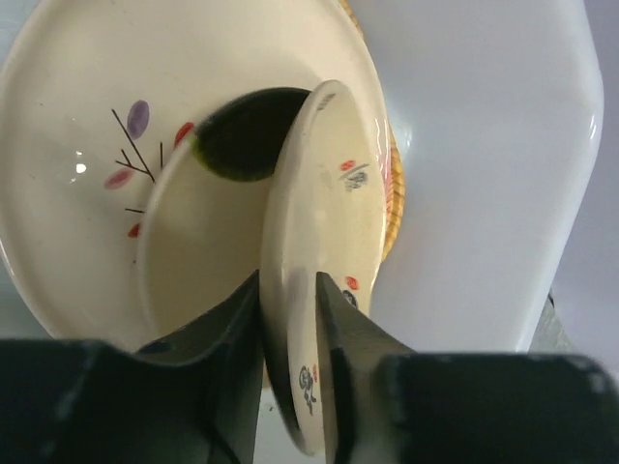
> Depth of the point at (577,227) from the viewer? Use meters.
0.447 m
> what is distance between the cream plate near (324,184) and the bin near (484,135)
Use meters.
0.165 m
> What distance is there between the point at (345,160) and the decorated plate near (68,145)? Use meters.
0.110 m
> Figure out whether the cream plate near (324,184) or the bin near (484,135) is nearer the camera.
the cream plate
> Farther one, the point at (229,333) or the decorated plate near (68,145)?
the decorated plate near (68,145)
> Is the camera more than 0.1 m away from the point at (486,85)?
yep
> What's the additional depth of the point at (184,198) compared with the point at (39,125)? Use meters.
0.029 m
